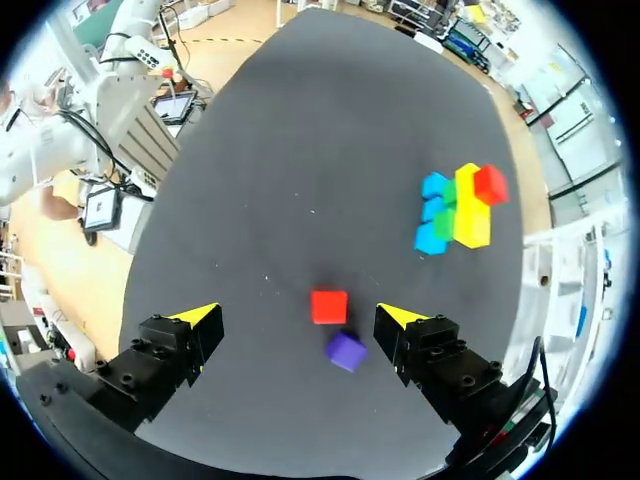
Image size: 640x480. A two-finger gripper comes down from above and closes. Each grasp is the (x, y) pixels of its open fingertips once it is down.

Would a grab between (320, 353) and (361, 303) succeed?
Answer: No

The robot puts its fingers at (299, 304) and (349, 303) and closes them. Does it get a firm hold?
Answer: Yes

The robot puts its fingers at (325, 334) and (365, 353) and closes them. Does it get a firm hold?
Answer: Yes

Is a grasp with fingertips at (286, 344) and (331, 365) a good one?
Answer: No

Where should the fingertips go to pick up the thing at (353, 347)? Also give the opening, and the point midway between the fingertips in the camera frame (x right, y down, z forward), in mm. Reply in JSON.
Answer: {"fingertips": [[320, 326], [367, 365]], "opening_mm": 76, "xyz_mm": [41, 123, 202]}

